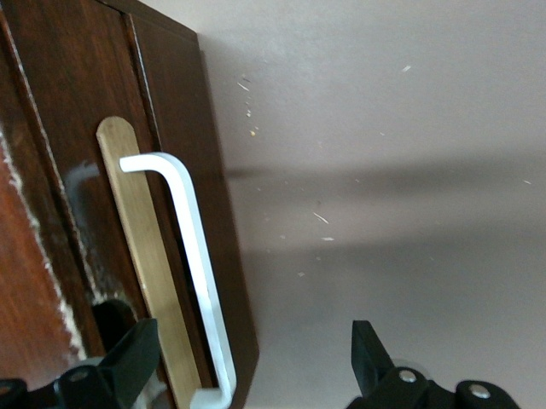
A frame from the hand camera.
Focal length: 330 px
Of the brass strip seen at [141, 256] and the spot at [204, 108], the one in front from the camera's view is the brass strip seen at [141, 256].
Of the spot at [308, 160] and the spot at [31, 285], nearest the camera position is the spot at [31, 285].
Between the spot at [162, 192] and the spot at [496, 311], the nearer to the camera turns out to be the spot at [162, 192].
The spot at [308, 130] appears at a camera distance of 30.0 centimeters.
From the viewpoint of this photo, the spot at [60, 163] is 13.3 centimeters away.
